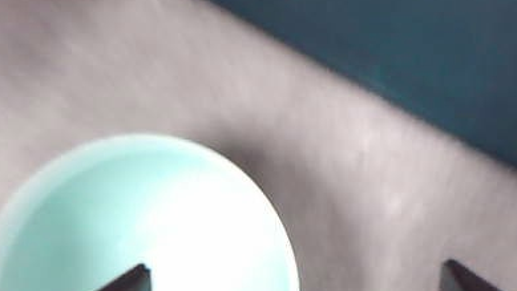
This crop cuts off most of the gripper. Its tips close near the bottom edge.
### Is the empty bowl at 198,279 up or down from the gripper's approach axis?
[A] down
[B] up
A

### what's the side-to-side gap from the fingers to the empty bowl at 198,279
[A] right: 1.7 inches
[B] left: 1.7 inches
B

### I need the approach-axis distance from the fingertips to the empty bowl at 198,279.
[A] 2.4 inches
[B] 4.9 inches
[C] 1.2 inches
B

